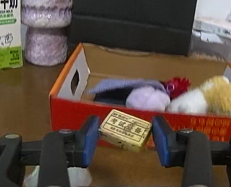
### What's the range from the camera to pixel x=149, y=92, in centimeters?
35.8

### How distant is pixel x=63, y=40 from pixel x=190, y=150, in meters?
0.501

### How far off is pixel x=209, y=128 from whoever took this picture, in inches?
12.3

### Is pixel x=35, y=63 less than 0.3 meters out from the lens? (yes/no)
No.

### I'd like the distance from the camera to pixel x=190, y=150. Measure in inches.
3.5

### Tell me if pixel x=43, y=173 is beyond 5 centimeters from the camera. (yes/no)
Yes.

